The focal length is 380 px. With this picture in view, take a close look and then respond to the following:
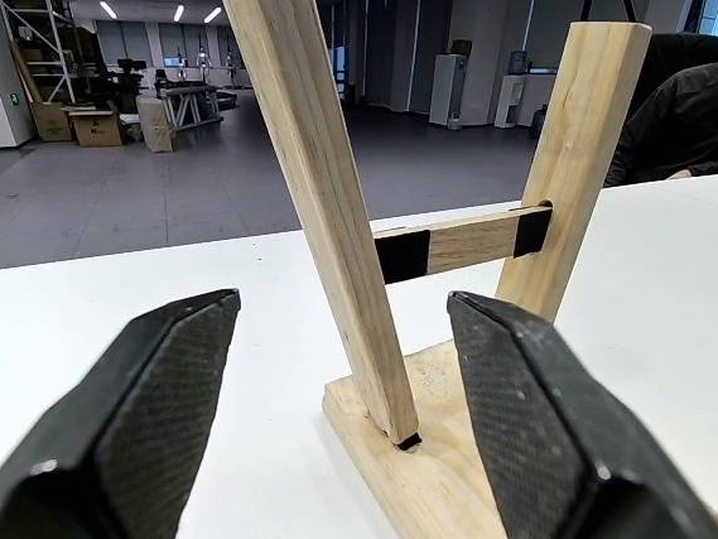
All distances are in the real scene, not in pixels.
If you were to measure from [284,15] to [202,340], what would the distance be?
87 mm

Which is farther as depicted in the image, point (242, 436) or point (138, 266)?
point (138, 266)

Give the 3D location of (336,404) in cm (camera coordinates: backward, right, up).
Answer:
(-23.6, -1.4, -8.5)

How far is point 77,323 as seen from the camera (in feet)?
1.126

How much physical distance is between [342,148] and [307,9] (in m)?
0.037

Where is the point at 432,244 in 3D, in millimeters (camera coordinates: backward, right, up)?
(-184, 35, 12)

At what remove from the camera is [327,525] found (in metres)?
0.199

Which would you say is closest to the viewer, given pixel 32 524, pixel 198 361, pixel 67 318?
pixel 32 524

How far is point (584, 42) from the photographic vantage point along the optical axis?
0.644 feet

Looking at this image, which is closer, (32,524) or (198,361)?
(32,524)

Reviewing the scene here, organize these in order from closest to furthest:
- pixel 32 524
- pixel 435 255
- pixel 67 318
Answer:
pixel 32 524
pixel 435 255
pixel 67 318

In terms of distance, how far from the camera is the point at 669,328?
0.371 meters

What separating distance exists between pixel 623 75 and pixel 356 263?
6.35 inches

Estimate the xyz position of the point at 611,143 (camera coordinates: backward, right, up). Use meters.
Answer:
(-0.204, 0.131, 0.065)

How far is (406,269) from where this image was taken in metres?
0.180

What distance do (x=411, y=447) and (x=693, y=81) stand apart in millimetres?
1464

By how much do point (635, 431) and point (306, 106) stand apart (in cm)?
10.8

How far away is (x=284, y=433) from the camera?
9.78 inches

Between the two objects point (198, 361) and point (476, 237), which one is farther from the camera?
point (476, 237)

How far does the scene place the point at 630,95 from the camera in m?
0.195

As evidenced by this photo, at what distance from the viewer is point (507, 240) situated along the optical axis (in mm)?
210

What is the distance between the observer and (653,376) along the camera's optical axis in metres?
0.311

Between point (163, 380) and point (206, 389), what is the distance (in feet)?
0.057
